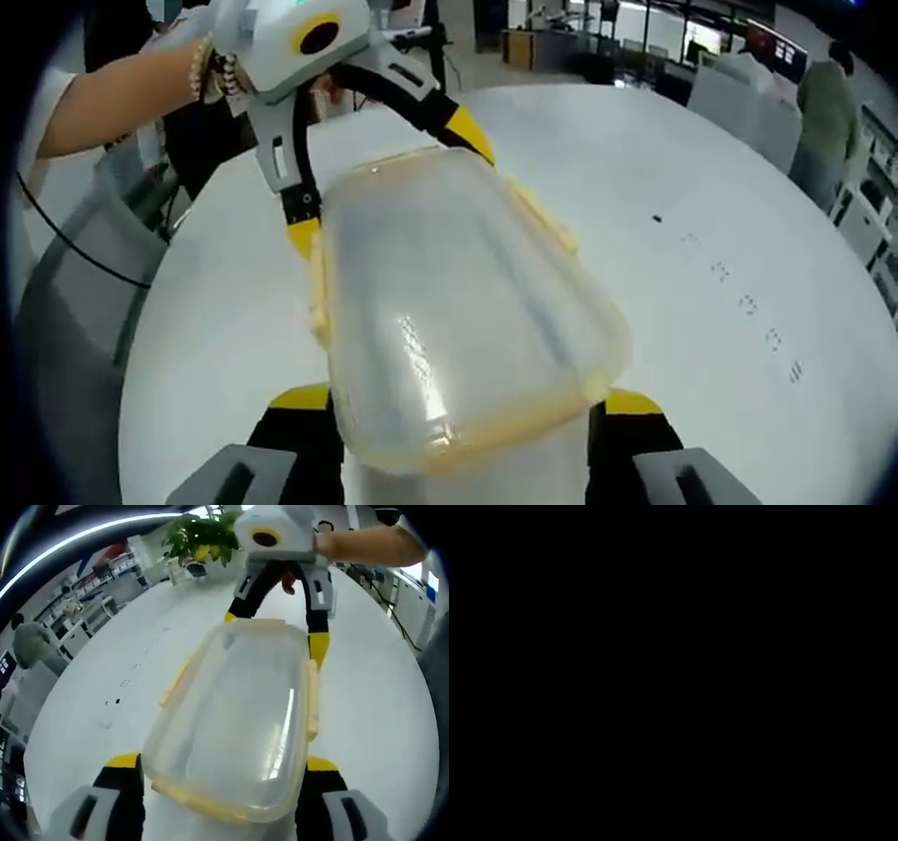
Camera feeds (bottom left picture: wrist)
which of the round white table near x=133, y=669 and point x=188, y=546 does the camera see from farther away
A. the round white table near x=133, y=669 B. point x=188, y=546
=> B.
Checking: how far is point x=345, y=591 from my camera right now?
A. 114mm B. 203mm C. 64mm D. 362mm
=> D.
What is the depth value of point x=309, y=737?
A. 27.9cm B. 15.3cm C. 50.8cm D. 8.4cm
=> D.
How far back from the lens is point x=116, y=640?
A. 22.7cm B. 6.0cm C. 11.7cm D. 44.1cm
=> D.
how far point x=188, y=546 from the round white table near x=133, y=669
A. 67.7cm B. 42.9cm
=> B.
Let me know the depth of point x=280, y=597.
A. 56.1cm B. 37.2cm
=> B.
